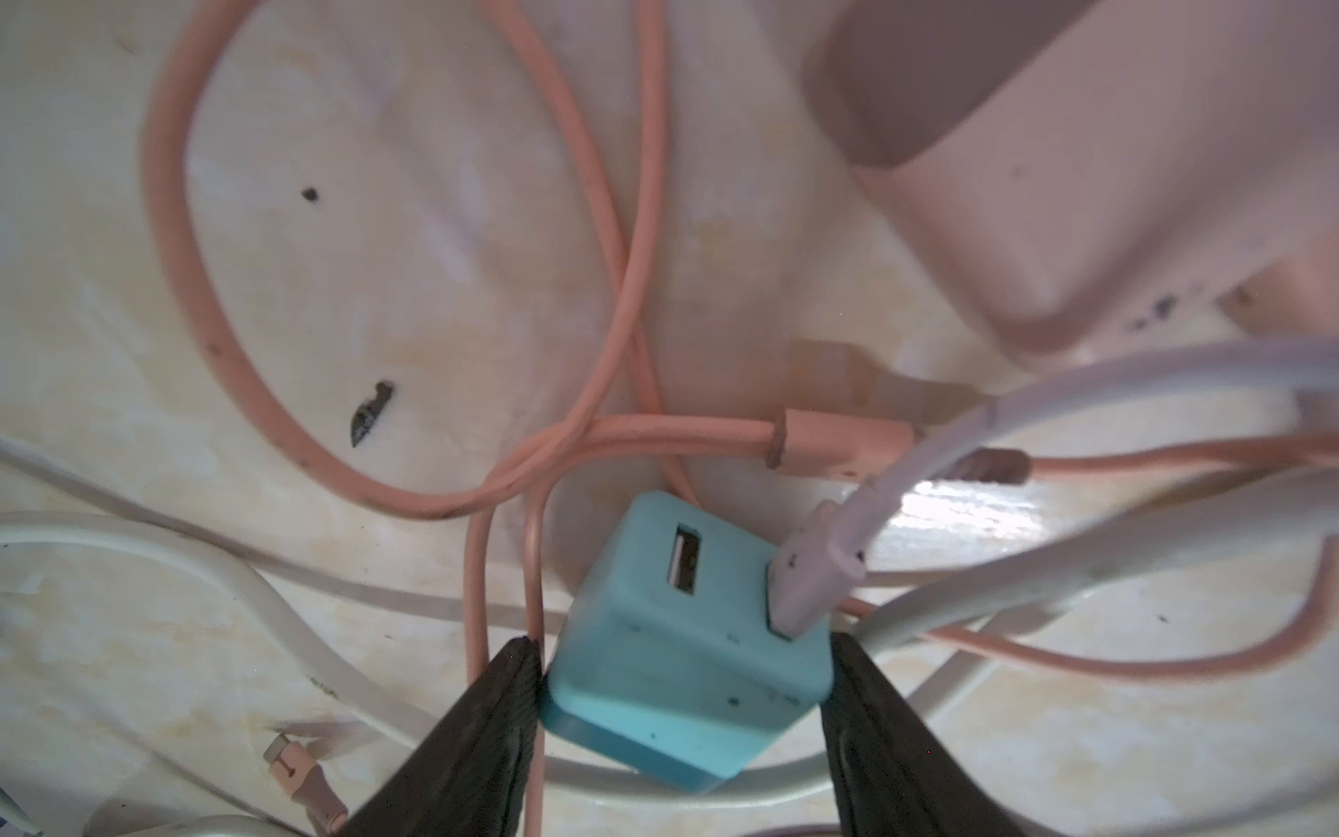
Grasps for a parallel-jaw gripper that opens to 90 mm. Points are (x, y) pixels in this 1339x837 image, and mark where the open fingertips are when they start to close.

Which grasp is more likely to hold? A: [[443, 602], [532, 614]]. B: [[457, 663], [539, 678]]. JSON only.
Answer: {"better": "A", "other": "misses"}

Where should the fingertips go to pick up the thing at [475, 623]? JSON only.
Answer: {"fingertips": [[430, 575], [537, 603]]}

